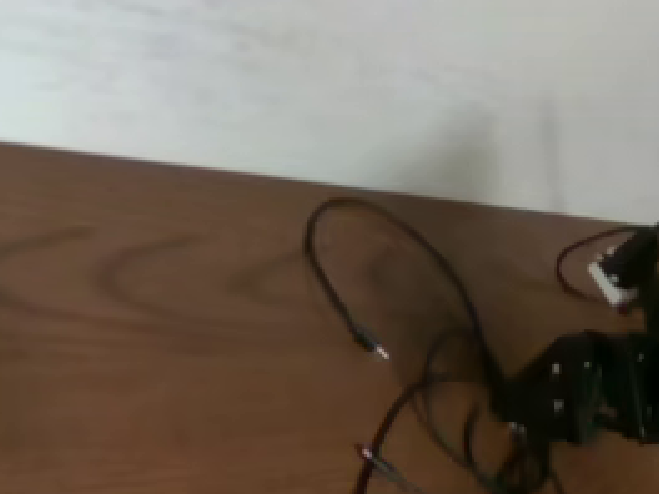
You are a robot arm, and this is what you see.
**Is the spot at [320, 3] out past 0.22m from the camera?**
yes

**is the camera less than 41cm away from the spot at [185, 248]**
no

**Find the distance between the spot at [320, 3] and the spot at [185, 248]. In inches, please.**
roughly 7.8in

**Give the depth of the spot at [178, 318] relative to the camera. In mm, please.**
roughly 563mm

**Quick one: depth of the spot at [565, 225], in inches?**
roughly 36.5in

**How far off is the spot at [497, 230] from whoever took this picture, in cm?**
roughly 84.3cm

